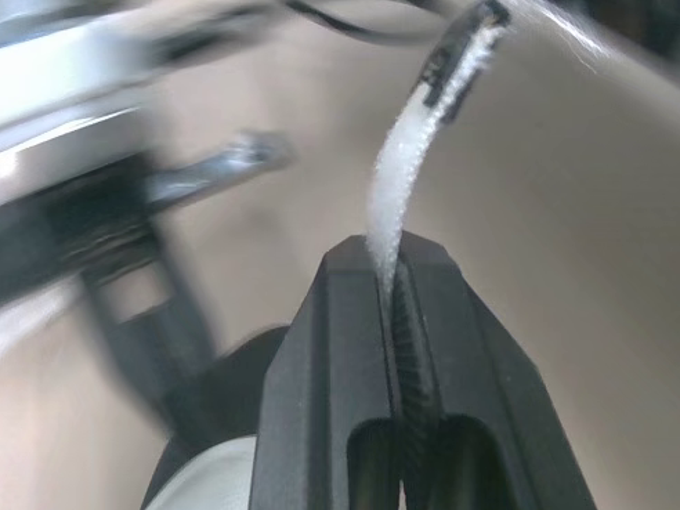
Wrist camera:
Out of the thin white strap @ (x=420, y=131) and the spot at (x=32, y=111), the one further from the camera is the spot at (x=32, y=111).
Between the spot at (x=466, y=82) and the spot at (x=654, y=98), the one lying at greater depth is the spot at (x=654, y=98).
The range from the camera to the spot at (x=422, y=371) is 64 mm.
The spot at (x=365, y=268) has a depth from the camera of 75 mm.
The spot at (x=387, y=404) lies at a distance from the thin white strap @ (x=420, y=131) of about 37 mm.
